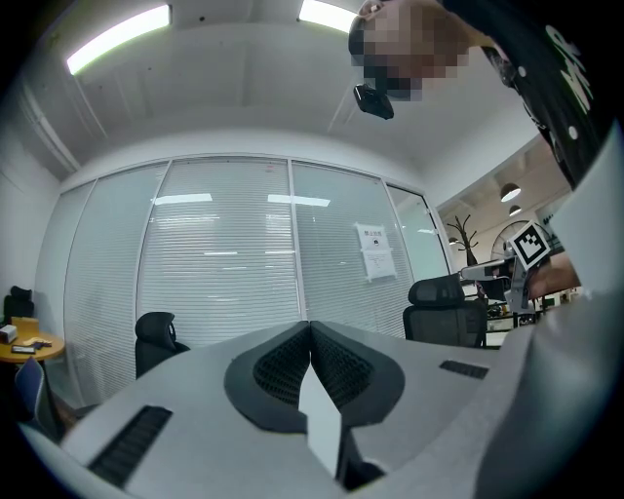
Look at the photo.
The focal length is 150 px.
Point (308, 225) is at a depth of 107cm.
The distance from the camera to point (362, 122) is 163cm.
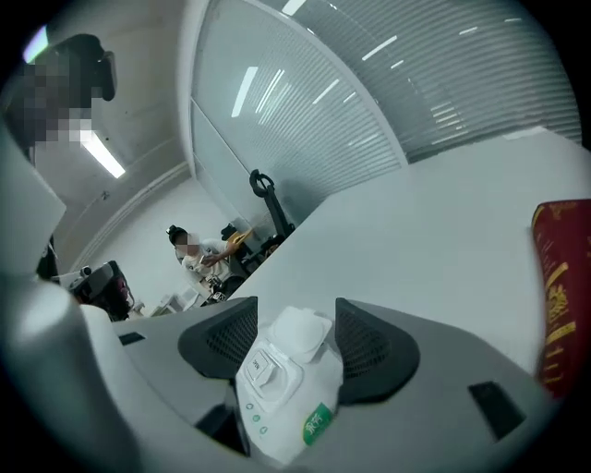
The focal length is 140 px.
Point (290, 219) is at a depth of 131cm.
The distance from the camera to point (272, 174) is 102cm.
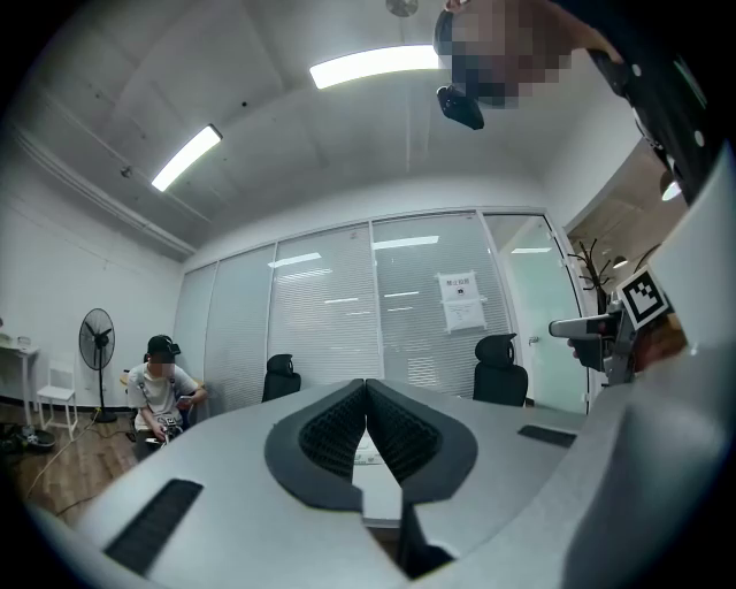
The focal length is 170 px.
Point (490, 153) is at a depth of 157cm.
The distance from the camera to point (390, 337) is 133cm.
